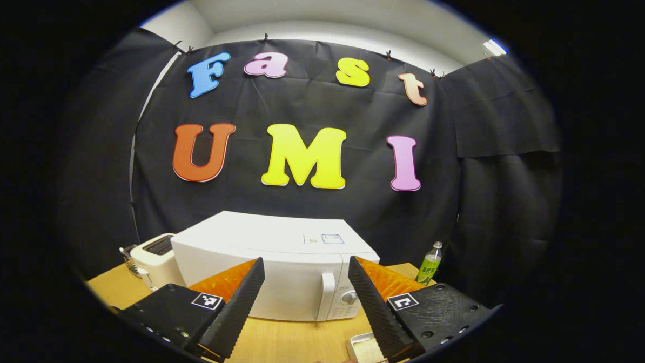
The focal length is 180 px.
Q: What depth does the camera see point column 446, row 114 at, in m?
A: 0.775
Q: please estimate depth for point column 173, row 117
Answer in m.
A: 0.544
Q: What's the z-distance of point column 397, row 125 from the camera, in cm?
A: 74.1
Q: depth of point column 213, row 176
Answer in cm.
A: 60.6
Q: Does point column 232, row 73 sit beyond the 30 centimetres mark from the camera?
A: yes
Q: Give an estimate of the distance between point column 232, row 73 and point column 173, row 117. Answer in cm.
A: 38.0
